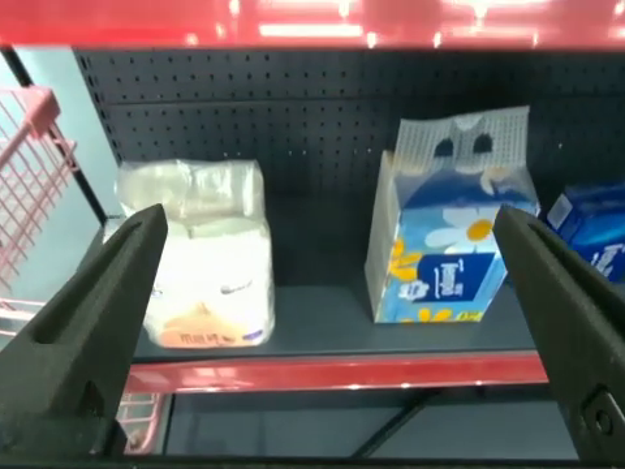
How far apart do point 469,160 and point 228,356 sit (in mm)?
338

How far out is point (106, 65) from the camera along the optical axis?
53.3 cm

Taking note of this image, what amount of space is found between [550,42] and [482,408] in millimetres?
838

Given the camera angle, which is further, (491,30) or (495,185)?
(495,185)

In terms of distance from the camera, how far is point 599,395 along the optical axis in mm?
84

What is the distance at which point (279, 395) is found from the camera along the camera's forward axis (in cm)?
88.6

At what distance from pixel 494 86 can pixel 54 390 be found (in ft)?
2.04

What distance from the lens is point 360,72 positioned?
554mm

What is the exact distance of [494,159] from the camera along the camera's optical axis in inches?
16.63

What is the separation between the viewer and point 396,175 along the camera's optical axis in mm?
420

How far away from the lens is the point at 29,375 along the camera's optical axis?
0.07m

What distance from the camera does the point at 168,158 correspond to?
0.65m

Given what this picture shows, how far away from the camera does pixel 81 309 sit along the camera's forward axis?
0.09 metres

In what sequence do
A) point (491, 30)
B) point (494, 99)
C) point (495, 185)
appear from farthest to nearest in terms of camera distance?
point (494, 99) > point (495, 185) > point (491, 30)

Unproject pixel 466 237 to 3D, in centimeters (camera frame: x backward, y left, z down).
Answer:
(-42.6, -15.1, 0.3)

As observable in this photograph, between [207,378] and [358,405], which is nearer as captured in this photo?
[207,378]

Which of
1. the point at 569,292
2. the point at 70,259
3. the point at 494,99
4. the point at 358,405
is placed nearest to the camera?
the point at 569,292

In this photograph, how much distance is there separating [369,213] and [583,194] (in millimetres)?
279

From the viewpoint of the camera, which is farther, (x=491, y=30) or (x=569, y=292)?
(x=491, y=30)

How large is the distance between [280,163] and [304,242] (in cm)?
12.9

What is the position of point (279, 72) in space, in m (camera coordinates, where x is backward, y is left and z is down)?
(-0.550, 0.042, -0.208)

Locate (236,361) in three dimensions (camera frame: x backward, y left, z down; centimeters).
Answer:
(-50.1, 8.9, 14.9)

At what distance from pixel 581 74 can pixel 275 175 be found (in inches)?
17.04
